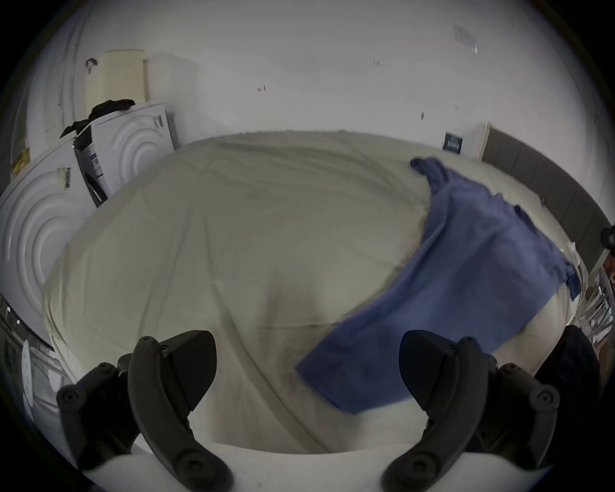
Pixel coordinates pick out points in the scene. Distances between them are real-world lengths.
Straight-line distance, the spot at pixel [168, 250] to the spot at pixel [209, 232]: 7 cm.
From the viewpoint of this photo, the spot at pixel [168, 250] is 20 cm away.
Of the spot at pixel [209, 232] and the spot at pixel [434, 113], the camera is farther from the spot at pixel [434, 113].
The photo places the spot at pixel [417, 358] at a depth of 7 cm.
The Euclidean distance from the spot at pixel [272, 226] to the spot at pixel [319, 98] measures 101 cm.
